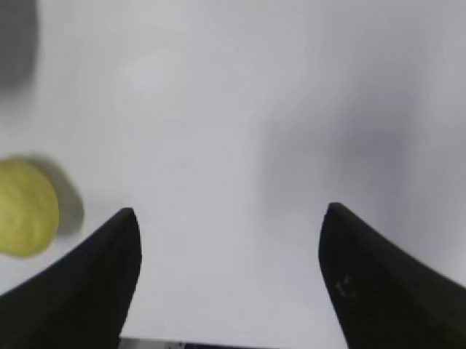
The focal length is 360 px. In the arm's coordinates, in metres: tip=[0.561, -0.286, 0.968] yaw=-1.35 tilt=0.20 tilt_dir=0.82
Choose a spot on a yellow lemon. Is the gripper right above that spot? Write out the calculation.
Yellow lemon: pixel (26, 207)
Spot straight below the gripper: (251, 136)
Error right in the picture ≈ -0.162 m
Error up in the picture ≈ -0.047 m
Picture right, in the arm's axes = (cos(yaw), sin(yaw)) = (cos(-1.35), sin(-1.35)) = (0.219, -0.976)
Picture up, in the arm's axes = (-sin(yaw), cos(yaw)) = (0.976, 0.219)
Move = error right × picture right + error up × picture up = -0.162 × (0.219, -0.976) + (-0.047) × (0.976, 0.219) = (-0.081, 0.148) m
New position = tip + move = (0.561, -0.286) + (-0.081, 0.148) = (0.480, -0.138) m
Distance to move = √((-0.081)² + 0.148²) = 0.169 m
Lined up (within 0.02 m)? 0.169 ≥ 0.02, so no
